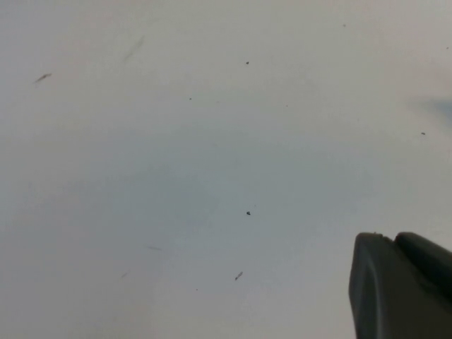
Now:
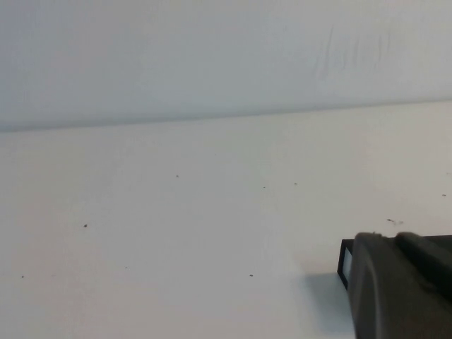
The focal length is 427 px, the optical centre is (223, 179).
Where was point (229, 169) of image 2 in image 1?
[420, 31]
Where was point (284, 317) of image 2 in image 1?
out of view
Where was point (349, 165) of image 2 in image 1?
out of view
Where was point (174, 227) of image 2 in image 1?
[351, 83]
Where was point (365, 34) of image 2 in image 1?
out of view
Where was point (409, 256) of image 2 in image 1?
on the gripper
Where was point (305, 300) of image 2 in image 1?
out of view
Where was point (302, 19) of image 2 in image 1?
out of view
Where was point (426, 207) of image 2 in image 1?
out of view
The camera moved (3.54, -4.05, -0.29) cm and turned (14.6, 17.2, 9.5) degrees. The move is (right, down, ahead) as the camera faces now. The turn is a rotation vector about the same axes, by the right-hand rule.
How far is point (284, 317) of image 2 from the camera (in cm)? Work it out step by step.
Same point in image 1: out of view, so can't triangulate
Estimated depth ≈ 33.2 cm
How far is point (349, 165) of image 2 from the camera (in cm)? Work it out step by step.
Same point in image 1: out of view, so can't triangulate
Estimated depth ≈ 56.2 cm
